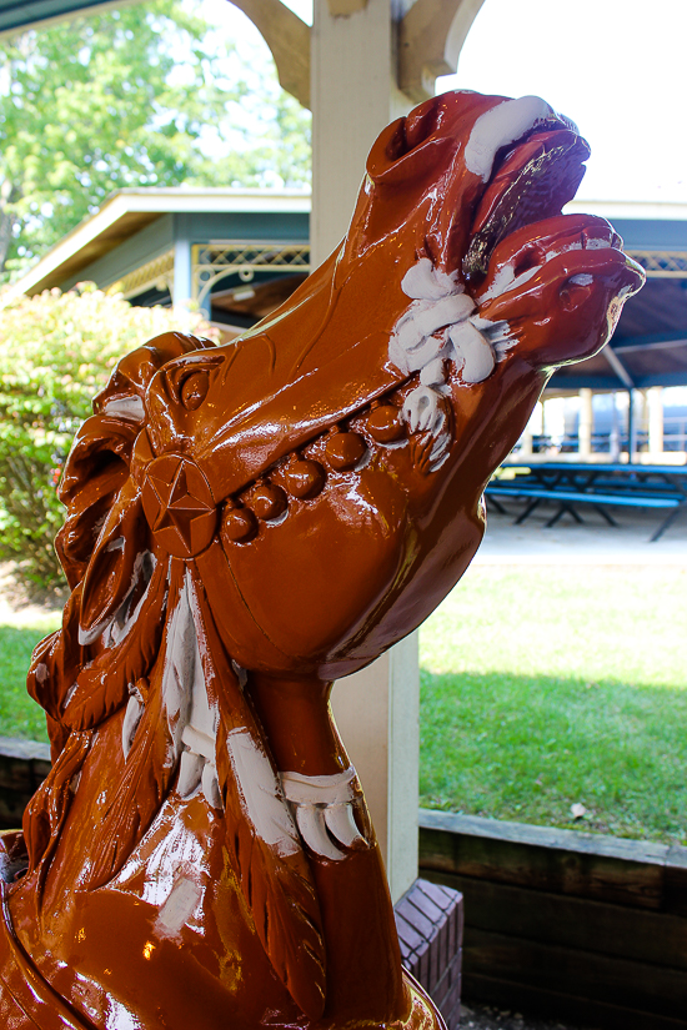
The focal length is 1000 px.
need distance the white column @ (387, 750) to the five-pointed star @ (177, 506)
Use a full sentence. The 3D distance between the white column @ (387, 750) and the five-pointed star @ (177, 506) comes to 44in.
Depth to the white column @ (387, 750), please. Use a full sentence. The depth at the white column @ (387, 750) is 70in.
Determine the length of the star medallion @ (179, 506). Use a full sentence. Measured end to end, the star medallion @ (179, 506) is approximately 3in.
